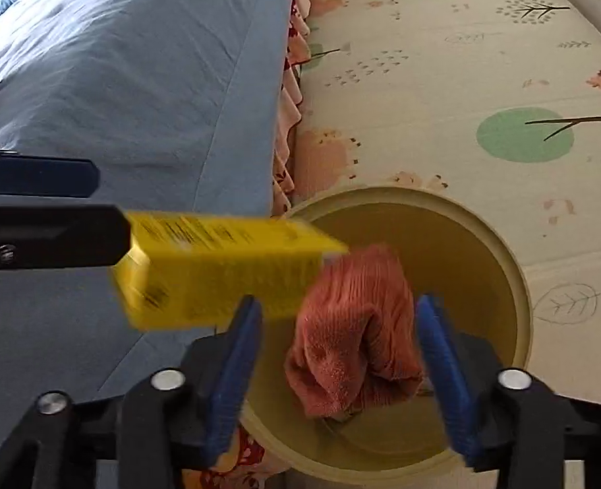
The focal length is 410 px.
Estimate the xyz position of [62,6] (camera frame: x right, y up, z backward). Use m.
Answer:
(-0.349, 0.320, -0.428)

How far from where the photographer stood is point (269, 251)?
0.643ft

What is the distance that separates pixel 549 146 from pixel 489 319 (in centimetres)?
48.0

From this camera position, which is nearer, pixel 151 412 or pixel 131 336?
pixel 151 412

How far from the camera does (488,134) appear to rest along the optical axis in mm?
730

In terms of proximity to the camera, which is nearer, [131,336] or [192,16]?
[131,336]

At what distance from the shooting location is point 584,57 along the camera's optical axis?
2.494ft

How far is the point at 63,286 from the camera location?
219mm

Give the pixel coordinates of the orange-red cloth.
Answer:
(359,346)

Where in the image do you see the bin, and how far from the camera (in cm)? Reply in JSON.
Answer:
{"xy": [511, 274], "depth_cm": 32.1}

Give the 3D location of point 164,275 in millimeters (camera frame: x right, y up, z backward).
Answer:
(-56, -13, -160)

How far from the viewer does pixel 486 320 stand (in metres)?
0.409

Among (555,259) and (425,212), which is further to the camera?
(555,259)

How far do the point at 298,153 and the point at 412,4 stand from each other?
27.22 inches

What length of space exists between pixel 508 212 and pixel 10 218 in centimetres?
70.1

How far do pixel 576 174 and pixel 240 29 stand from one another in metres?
0.641

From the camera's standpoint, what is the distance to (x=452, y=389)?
0.082 meters

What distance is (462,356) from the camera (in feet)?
0.287

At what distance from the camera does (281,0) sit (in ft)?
2.413
